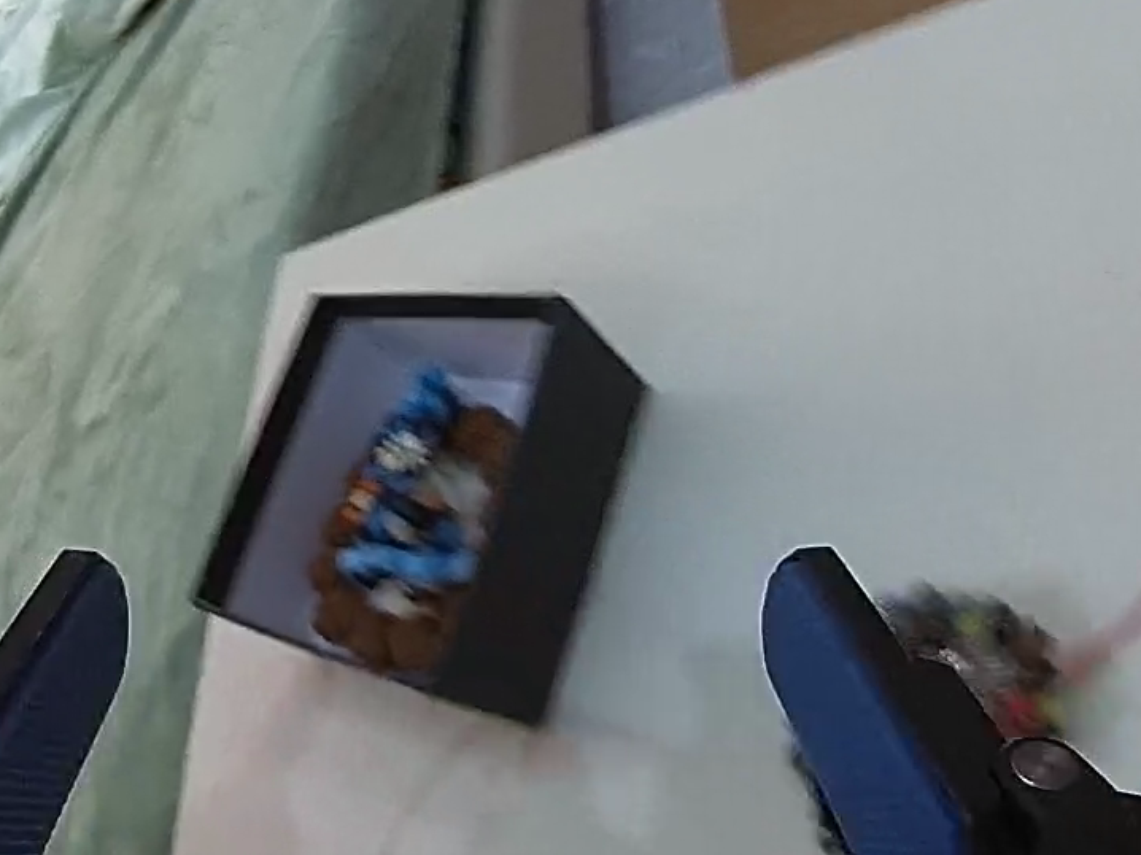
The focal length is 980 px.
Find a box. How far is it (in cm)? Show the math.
Pixel: (590, 480)
Opposite edges: (366, 672), (485, 297)
Apparent size = √((485 − 366)² + (672 − 297)²) = 393 px
True size ≈ 11.9 cm
Depth = focal length × true size / apparent size = 980 × 11.9 / 393 = 29.7 cm
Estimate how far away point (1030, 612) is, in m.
0.20
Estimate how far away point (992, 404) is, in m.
0.23
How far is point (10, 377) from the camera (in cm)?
57.7
